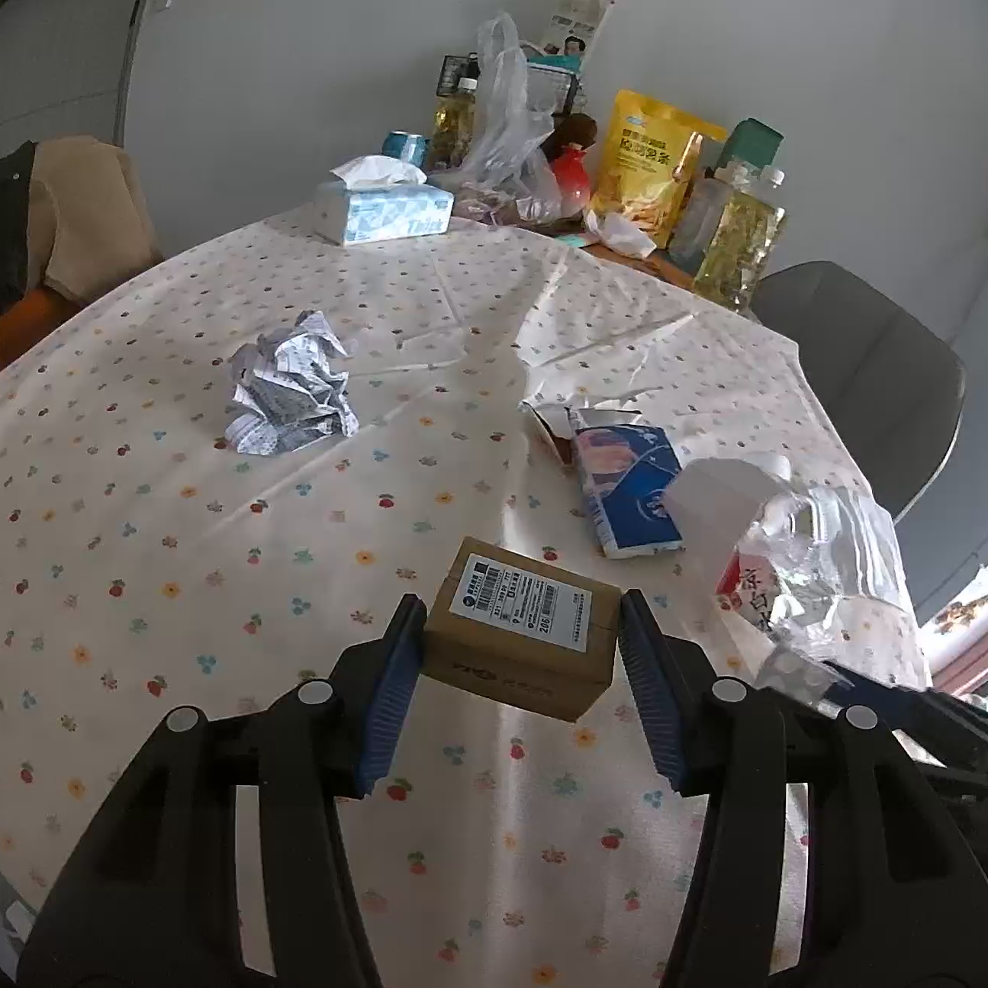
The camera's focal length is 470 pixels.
Comparing the small brown cardboard box at x=526, y=651 and the tissue box at x=390, y=211, the physically smaller object is the small brown cardboard box.
In distance from the camera, the yellow snack bag at x=653, y=146 compared with the tissue box at x=390, y=211 is farther.
In camera directions, the tissue box at x=390, y=211 must be moved to the small brown cardboard box at x=526, y=651 by 135mm to the right, 321mm down and 313mm back.
Left/right direction to push the yellow snack bag at x=653, y=146 to the tissue box at x=390, y=211: left.
